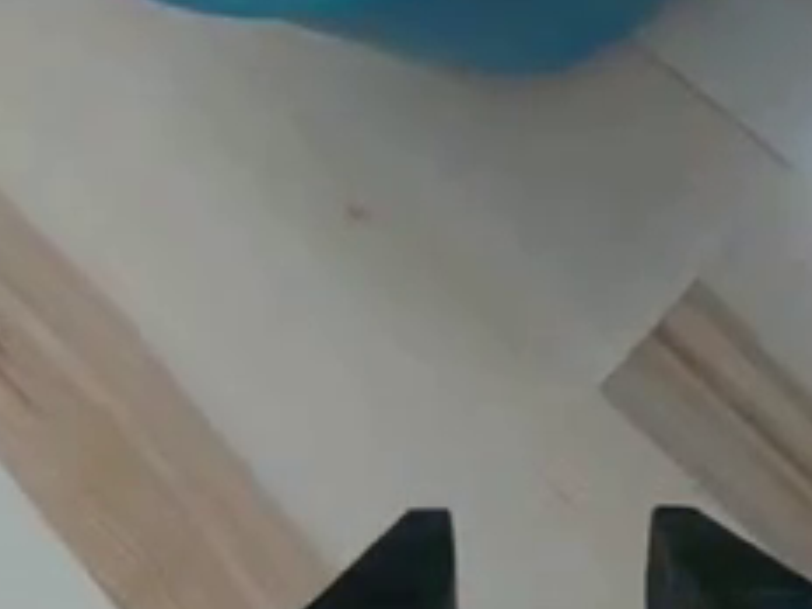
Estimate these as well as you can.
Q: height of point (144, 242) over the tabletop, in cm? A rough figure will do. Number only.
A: 0
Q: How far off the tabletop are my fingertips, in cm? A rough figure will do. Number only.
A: 7
